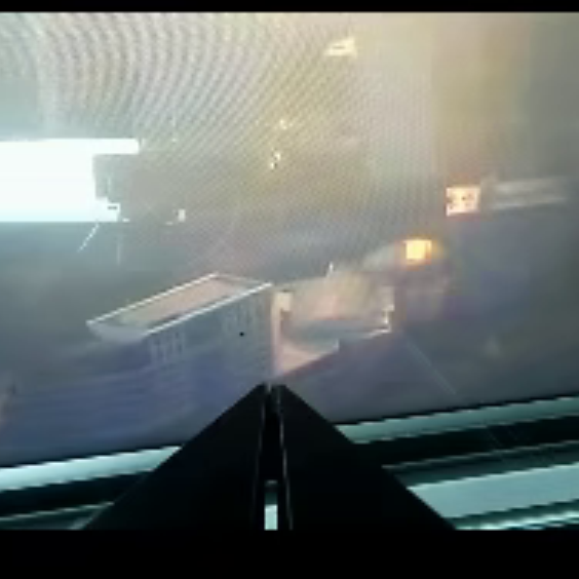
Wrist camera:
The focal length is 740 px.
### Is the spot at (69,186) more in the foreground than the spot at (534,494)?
Yes.

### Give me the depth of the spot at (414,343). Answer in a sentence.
Its depth is about 402 millimeters.

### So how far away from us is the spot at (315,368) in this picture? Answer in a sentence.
That's 396 millimeters.

